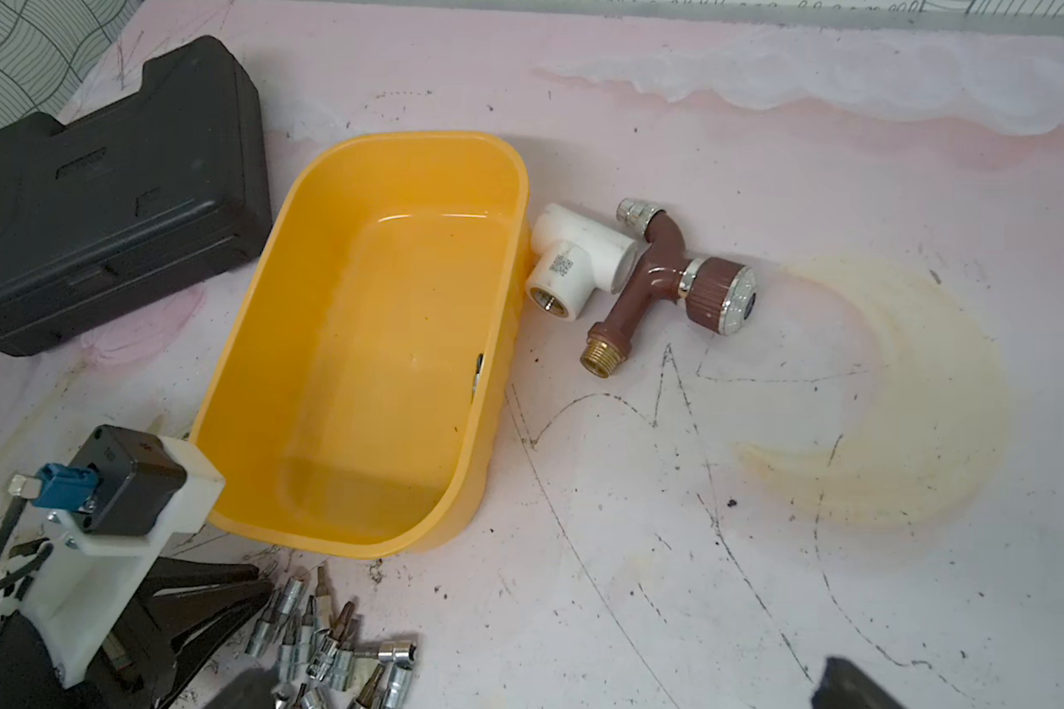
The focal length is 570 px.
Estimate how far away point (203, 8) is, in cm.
60.7
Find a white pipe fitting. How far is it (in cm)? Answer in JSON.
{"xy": [588, 258], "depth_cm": 34.4}
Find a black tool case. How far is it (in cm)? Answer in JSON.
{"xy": [108, 208], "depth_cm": 40.7}
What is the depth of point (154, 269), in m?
0.416
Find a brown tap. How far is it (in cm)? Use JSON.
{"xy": [713, 286], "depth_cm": 31.5}
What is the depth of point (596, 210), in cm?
39.6
